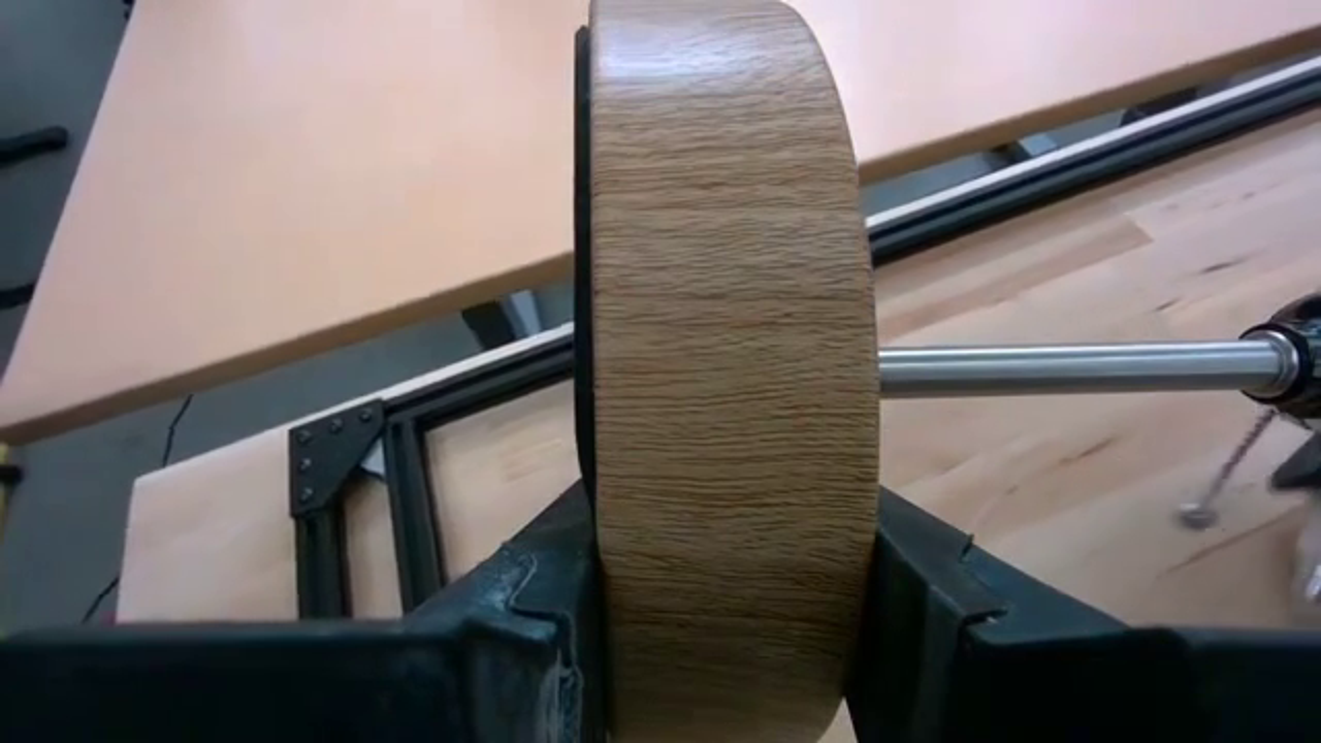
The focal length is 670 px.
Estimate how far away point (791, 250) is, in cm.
8.2
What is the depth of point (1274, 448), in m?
0.349
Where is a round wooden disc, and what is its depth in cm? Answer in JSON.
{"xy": [721, 329], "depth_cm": 8.1}
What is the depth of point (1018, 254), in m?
0.438
